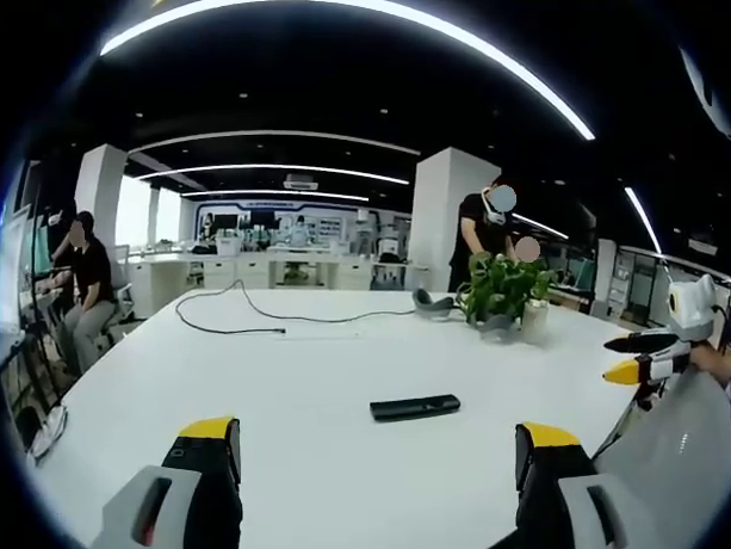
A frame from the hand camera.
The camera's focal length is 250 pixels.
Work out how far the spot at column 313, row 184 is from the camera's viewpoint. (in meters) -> 4.721 meters.
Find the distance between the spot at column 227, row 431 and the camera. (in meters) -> 0.079 meters.
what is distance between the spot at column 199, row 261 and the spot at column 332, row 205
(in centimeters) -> 317.8 centimeters.
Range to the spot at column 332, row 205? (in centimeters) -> 500.4 centimeters.
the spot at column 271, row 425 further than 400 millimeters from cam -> No.
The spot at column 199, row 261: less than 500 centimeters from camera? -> Yes.
